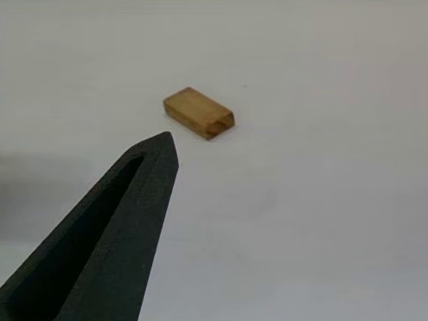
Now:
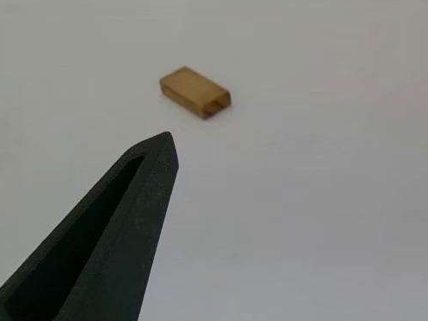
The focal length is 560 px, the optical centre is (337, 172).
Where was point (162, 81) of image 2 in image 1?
[166, 102]
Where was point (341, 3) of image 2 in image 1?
[344, 23]
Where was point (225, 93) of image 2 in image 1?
[228, 114]
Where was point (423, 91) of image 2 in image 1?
[426, 109]
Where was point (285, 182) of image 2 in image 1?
[288, 201]
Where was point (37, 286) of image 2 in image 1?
on the gripper
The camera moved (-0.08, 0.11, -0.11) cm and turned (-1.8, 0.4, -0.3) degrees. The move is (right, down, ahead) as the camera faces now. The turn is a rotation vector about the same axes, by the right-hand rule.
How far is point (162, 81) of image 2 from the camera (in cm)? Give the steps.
Same point in image 1: (166, 102)
Lens distortion: small
Without the rotation = (166, 102) rotated by (1.8, -0.4, 0.3) degrees = (161, 83)
Parallax in y = 83 - 81 = 2 px, too small to triangulate
Depth by eye ≈ 45.3 cm
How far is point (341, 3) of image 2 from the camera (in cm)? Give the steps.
Same point in image 1: (344, 23)
Lens distortion: small
Without the rotation = (344, 23) rotated by (1.8, -0.4, 0.3) degrees = (341, 4)
Parallax in y = 4 - 3 = 1 px, too small to triangulate
Depth by eye ≈ 59.0 cm
